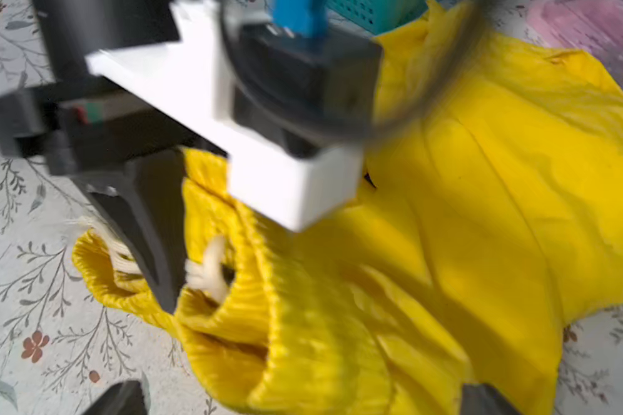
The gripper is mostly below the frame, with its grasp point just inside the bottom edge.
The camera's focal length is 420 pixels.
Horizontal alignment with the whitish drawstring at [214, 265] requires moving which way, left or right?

left

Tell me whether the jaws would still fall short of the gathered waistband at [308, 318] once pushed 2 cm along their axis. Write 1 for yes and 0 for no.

1

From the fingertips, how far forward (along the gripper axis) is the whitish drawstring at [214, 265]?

approximately 6.2 cm

